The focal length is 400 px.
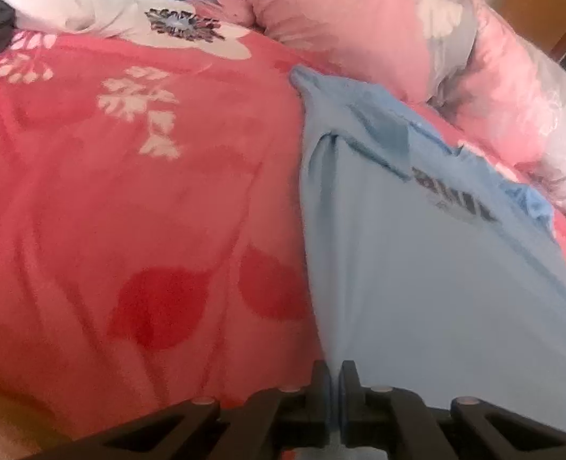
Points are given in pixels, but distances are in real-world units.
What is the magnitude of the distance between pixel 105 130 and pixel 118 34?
0.238 meters

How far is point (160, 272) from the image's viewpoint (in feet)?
0.625

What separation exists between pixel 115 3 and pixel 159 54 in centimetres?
13.0

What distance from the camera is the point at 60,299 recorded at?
0.156 meters

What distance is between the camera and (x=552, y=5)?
6.385 ft

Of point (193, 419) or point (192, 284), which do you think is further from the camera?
point (192, 284)

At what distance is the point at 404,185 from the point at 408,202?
33 millimetres

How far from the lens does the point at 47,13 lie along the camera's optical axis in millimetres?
281

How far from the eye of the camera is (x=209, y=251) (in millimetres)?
215

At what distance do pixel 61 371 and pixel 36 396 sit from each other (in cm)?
1.7

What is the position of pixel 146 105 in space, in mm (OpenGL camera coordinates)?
(-106, 97, -285)

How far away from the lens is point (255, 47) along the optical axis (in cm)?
54.5

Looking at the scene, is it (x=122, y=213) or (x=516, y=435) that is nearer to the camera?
(x=516, y=435)

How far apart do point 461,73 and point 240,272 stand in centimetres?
65.5

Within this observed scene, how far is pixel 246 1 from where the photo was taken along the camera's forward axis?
0.576 metres

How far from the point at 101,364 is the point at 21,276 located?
5.5 cm

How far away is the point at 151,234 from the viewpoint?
20.3cm

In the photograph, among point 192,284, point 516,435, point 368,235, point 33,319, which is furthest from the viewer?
point 368,235

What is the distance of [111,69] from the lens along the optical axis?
0.320 meters

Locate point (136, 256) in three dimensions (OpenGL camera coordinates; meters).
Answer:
(-0.073, -0.012, -0.189)

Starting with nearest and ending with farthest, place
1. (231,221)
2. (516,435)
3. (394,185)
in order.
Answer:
(516,435)
(231,221)
(394,185)

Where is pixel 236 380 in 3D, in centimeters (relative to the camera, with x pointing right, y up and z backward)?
(-2.3, -7.0, -17.6)

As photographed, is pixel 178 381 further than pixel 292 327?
No
